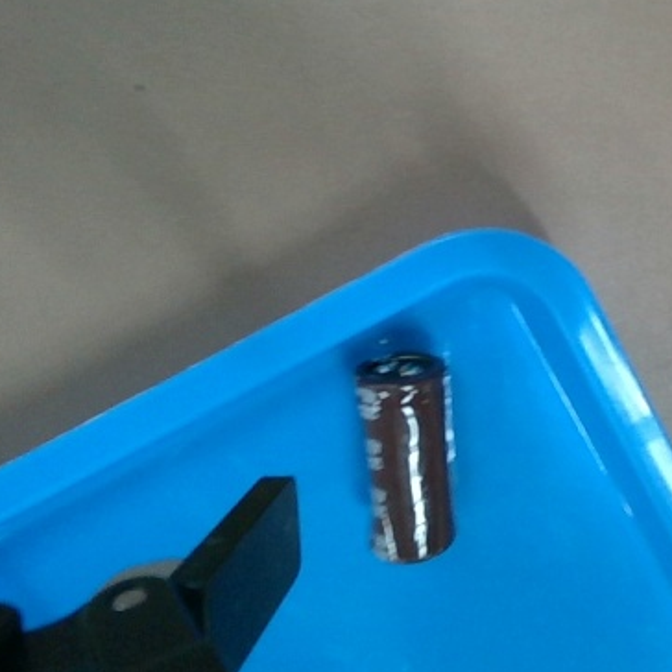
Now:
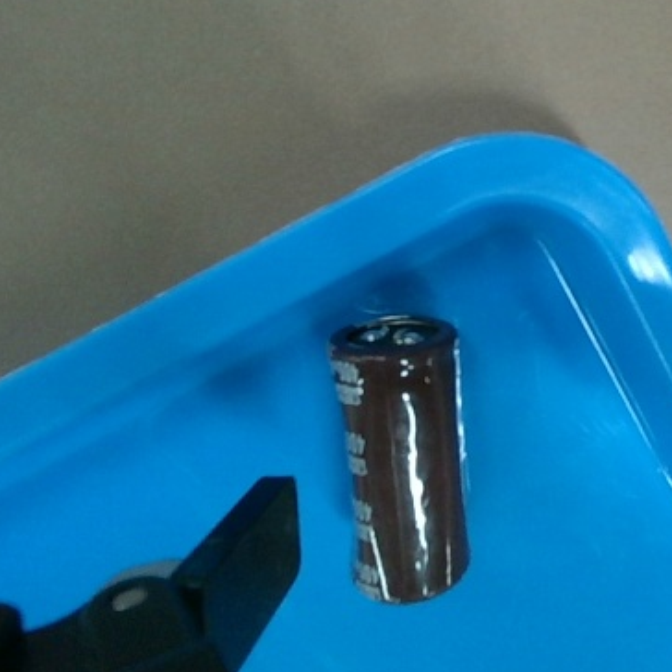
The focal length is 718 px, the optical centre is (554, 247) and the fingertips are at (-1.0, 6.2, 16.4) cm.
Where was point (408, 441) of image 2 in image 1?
[410, 445]
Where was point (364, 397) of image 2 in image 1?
[379, 414]
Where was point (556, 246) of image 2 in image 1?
[522, 307]
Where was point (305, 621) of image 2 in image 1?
[331, 579]
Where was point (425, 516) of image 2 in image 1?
[424, 499]
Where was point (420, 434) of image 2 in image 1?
[420, 440]
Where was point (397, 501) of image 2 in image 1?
[402, 488]
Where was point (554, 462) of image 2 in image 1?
[522, 462]
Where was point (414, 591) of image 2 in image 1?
[413, 555]
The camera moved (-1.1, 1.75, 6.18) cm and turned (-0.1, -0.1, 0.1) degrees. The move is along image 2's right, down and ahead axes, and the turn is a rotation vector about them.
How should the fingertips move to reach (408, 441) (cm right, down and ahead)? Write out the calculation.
Match in image 1: (410, 445)
Lens distortion: small
With the camera's turn undone = (410, 445) rotated by (0.1, 0.1, -0.1) degrees = (412, 444)
Disparity in x = 412 - 408 = 4 px, too small to triangulate
Estimated depth ≈ 15.6 cm
Right of the camera = (x - centre x) * depth / focal length = (408 - 554) * 15.6 / 718 = -3.2 cm
Down from the camera = (y - centre y) * depth / focal length = (441 - 247) * 15.6 / 718 = 4.2 cm
Offset = (right, down, depth) - fingertips = (-3.2, 4.2, 15.6) - (-1.0, 6.2, 16.4) = (-2.2, -2.0, -0.8) cm
Would closing now pinch that exact spot? no
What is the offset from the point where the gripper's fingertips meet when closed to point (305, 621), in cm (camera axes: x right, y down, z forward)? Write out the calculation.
Match in image 1: (331, 579)
Lens distortion: small
With the camera's turn undone = (331, 579) rotated by (0.1, 0.1, -0.1) degrees = (333, 578)
Disparity in y = 578 - 621 = -43 px
Pixels from centre = 578 - 247 = 331 px
Depth = (focal length * move down - pixels from centre * move ahead) / disparity = (718 * 1.75 - 331 * 6.18) / (-43) = (1256.5 - 2045.58) / (-43) = -789.08 / (-43) = 18.4 cm
Right of the camera = (x - centre x) * depth / focal length = (305 - 554) * 18.4 / 718 = -6.4 cm
Down from the camera = (y - centre y) * depth / focal length = (621 - 247) * 18.4 / 718 = 9.6 cm
Offset = (right, down, depth) - fingertips = (-6.4, 9.6, 18.4) - (-1.0, 6.2, 16.4) = (-5.4, 3.4, 2.0) cm
Would closing now pinch that exact spot? no
